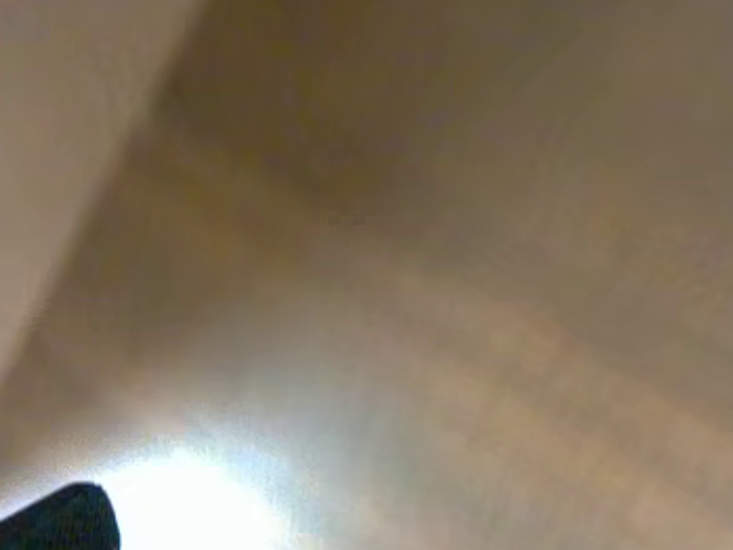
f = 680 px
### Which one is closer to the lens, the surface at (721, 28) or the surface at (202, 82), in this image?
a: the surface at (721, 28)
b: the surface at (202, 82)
a: the surface at (721, 28)

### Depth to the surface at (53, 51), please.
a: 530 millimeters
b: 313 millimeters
a: 530 millimeters

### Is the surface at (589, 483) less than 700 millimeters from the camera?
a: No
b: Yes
b: Yes

